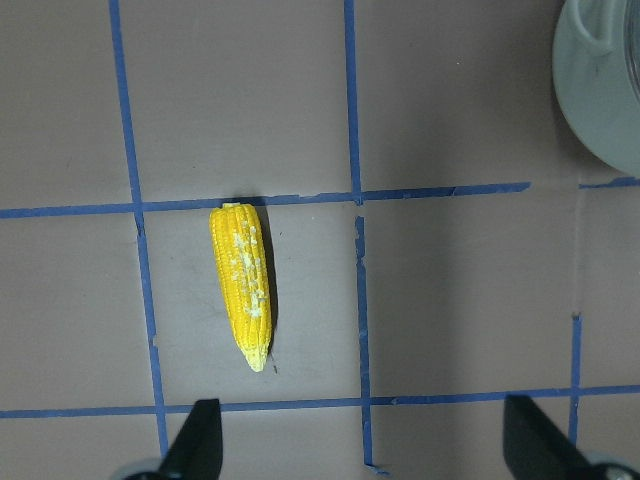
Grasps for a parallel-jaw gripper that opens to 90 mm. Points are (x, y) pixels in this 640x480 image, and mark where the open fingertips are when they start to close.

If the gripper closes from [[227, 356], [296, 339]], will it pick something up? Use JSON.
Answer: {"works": false, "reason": "off_balance"}

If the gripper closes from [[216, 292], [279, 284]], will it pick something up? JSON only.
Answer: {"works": true}

